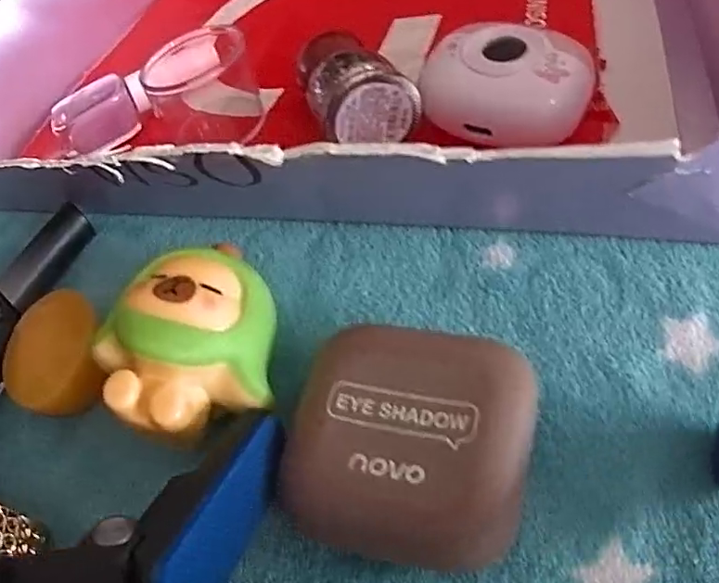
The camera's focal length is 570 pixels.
Is distance camera to pixel (604,188) smaller than 10 inches? (yes/no)
Answer:
yes
At what distance from the camera does pixel (707,442) appear (inches)?
Answer:
Its depth is about 4.0 inches.
Which one's further back, pixel (671,95) or pixel (315,450)?
Answer:
Probably pixel (671,95).
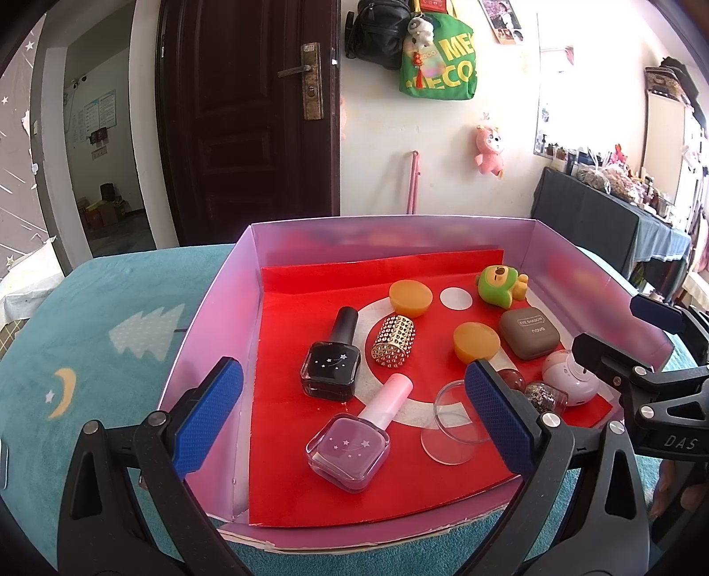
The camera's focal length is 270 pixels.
Is distance camera to the brown compact at (528,332) smaller than 11 inches? (yes/no)
Answer:
yes
At what distance from the camera does the studded gold cylinder at (394,342) appear (inches)?
Answer:
Its depth is about 6.9 inches.
Which one's further back, the pink box at (208,305) or the green toy at (500,286)?
Answer:
Probably the green toy.
